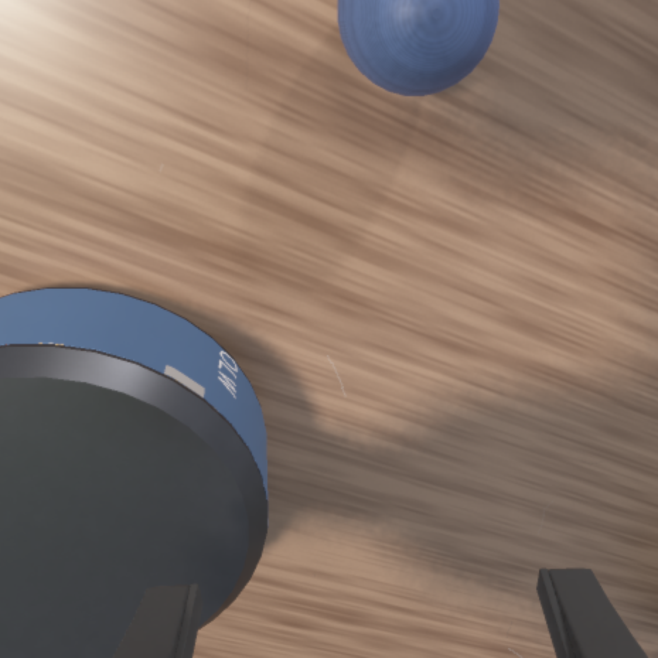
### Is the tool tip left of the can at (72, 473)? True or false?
false

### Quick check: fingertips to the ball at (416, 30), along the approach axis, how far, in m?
0.045m

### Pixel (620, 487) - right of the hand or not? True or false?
true

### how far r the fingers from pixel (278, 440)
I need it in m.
0.068m

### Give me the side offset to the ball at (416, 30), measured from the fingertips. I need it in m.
0.008m right

